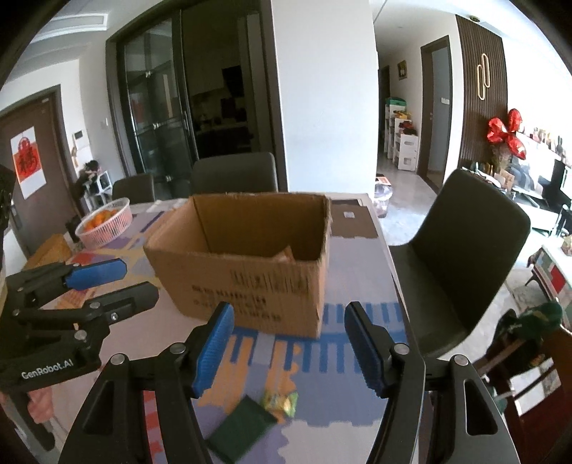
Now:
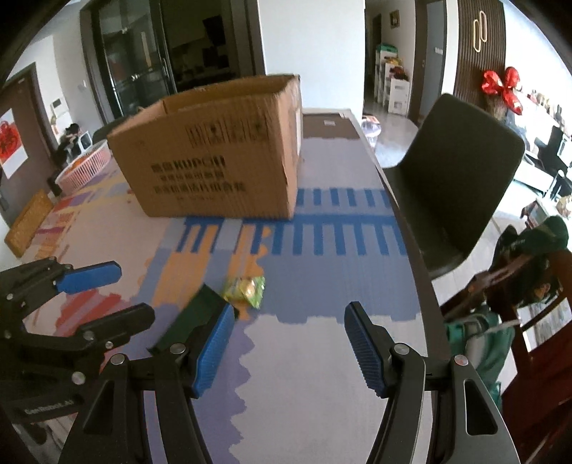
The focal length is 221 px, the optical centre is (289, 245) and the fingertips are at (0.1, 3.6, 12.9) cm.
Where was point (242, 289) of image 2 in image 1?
[281, 404]
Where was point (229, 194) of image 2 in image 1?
[266, 320]
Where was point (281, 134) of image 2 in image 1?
[319, 290]
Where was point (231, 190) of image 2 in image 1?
[268, 318]
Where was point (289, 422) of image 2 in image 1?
out of view
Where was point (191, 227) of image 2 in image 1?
[228, 337]
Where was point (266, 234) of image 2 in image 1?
[297, 352]
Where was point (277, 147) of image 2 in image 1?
[314, 299]
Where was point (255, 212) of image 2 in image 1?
[287, 332]
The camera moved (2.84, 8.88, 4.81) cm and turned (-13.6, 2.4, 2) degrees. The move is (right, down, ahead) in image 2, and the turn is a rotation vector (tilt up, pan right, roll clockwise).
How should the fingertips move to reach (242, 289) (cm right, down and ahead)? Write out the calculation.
Match in image 1: (281, 404)
Lens distortion: too large to triangulate
Depth by eye ~ 19.2 cm
Right of the camera = (x - centre x) * depth / focal length = (242 - 289) * 19.2 / 221 = -4.1 cm
Down from the camera = (y - centre y) * depth / focal length = (289 - 245) * 19.2 / 221 = 3.8 cm
Offset = (right, down, depth) - fingertips = (-4.1, 3.8, 19.2) - (0.1, 3.6, 12.9) = (-4.2, 0.2, 6.3) cm
Between the fingers? no
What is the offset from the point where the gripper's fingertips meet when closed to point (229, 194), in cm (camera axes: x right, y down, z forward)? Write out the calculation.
Match in image 1: (266, 320)
Lens distortion: too large to triangulate
Depth by eye ~ 23.9 cm
Right of the camera ~ -6.8 cm
Down from the camera ~ -5.8 cm
Offset = (right, down, depth) - fingertips = (-6.8, -5.8, 23.9) - (0.1, 3.6, 12.9) = (-6.9, -9.4, 11.0) cm
Between the fingers? no
